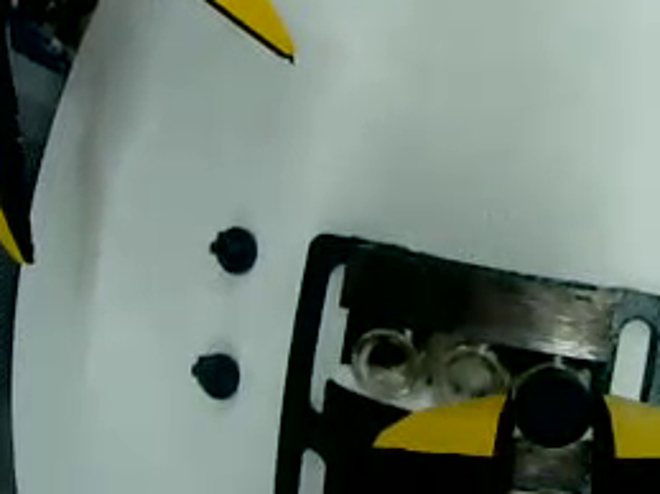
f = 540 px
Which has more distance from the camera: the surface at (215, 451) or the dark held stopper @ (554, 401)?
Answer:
I think the surface at (215, 451).
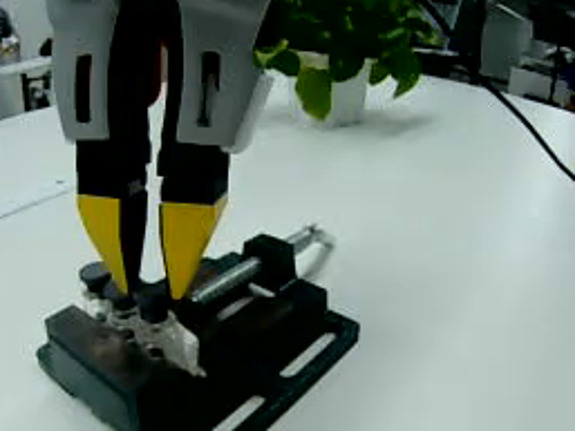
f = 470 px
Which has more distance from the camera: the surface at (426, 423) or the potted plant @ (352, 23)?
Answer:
I think the potted plant @ (352, 23).
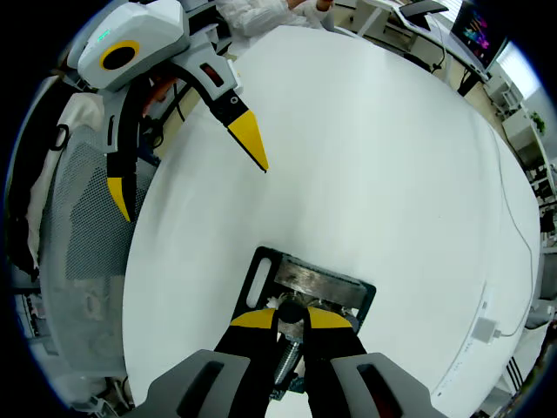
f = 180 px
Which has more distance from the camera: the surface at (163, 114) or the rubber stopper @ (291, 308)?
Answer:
I think the surface at (163, 114).
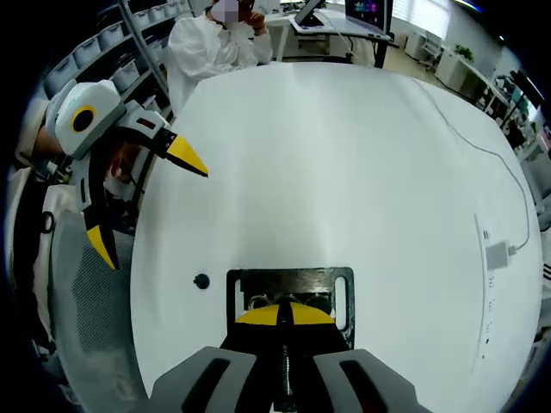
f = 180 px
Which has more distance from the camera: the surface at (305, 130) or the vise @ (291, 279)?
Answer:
I think the surface at (305, 130).
